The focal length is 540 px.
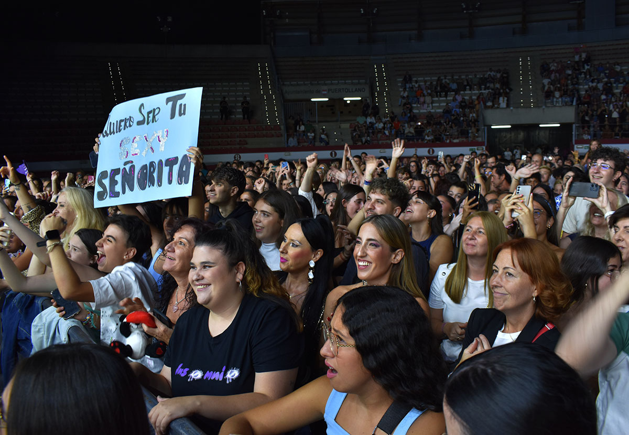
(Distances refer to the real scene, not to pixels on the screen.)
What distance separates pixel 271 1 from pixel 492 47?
462 inches

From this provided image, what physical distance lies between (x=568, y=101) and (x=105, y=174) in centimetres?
2358

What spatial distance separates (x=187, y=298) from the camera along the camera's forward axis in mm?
2855

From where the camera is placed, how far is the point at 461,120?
23828mm

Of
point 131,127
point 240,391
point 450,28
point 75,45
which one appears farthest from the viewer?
point 450,28

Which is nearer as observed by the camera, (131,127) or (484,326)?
(484,326)

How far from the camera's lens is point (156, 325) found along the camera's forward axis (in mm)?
2467

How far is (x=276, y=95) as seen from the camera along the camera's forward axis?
26.1 metres

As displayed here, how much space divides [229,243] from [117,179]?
93.0 inches

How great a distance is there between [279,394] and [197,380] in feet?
1.13

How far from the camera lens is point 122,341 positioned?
2535 mm

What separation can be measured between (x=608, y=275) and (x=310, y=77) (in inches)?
1009

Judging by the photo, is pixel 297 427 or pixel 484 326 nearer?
pixel 297 427

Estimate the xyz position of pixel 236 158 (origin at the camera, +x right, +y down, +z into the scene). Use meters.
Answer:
(-2.45, -1.84, 16.78)

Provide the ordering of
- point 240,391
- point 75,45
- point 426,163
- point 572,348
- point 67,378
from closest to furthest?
point 67,378 < point 572,348 < point 240,391 < point 426,163 < point 75,45

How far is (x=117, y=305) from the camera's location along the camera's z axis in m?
2.82

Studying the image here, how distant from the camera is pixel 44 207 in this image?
5.27 meters

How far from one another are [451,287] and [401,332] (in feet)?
4.76

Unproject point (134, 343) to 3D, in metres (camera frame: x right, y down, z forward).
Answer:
(-0.78, 0.55, 2.32)

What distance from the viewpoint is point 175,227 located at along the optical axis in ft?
10.7

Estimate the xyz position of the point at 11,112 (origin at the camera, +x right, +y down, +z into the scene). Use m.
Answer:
(-11.90, -4.12, 21.06)

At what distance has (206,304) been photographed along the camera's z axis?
7.51 ft
